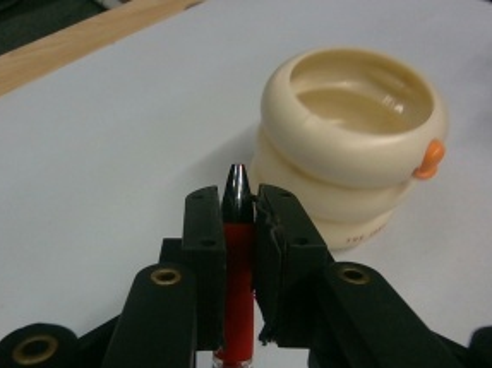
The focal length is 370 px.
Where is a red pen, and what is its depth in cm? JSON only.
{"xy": [234, 283], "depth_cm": 10.3}
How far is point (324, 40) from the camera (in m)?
0.416
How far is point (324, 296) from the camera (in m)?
0.072
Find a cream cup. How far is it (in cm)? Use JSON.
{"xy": [350, 142], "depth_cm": 18.3}
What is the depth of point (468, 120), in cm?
34.1
